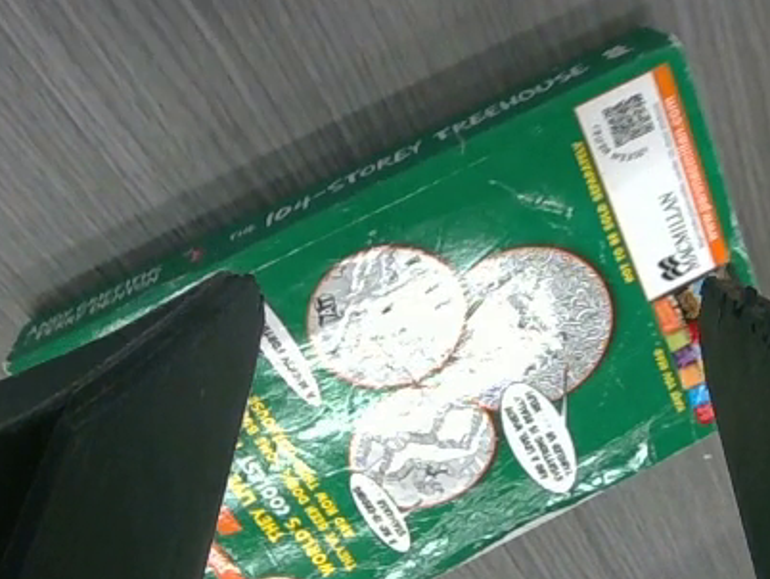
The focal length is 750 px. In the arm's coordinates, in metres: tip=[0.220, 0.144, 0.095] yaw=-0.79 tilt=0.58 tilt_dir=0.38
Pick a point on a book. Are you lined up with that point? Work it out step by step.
Book: at (483, 355)
Where the gripper would land: (428, 196)
Error right in the image ≈ 0.014 m
Error up in the image ≈ -0.051 m
Image right, in the arm's axes = (cos(yaw), sin(yaw)) = (cos(-0.79), sin(-0.79)) = (0.704, -0.710)
Image up, in the arm's axes = (-sin(yaw), cos(yaw)) = (0.710, 0.704)
Move = error right × image right + error up × image up = 0.014 × (0.704, -0.710) + (-0.051) × (0.710, 0.704) = (-0.026, -0.046) m
Goal = tip + move = (0.220, 0.144) + (-0.026, -0.046) = (0.194, 0.098) m
Distance to move = √((-0.026)² + (-0.046)²) = 0.053 m
Lined up (within 0.02 m)? 0.053 ≥ 0.02, so no
